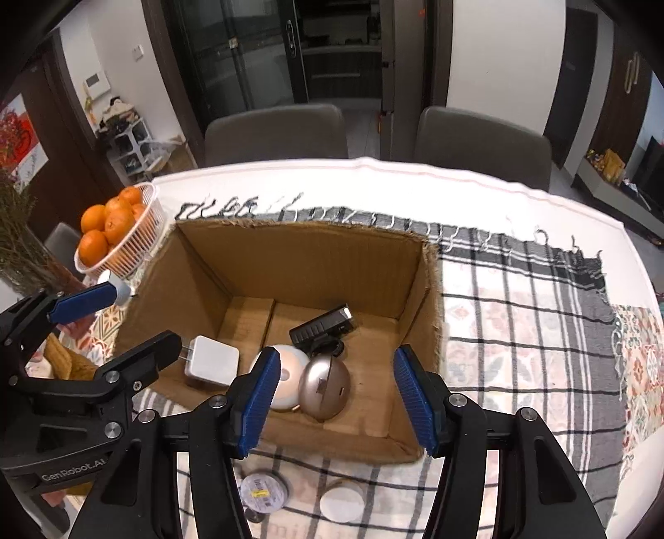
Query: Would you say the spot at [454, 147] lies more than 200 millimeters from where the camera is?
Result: Yes.
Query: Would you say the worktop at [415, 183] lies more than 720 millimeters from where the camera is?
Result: No.
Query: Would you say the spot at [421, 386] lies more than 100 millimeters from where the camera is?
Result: No.
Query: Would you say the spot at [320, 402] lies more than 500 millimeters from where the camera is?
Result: No.
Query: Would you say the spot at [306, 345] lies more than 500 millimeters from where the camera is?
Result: No.
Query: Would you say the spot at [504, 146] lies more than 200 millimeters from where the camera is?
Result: Yes.
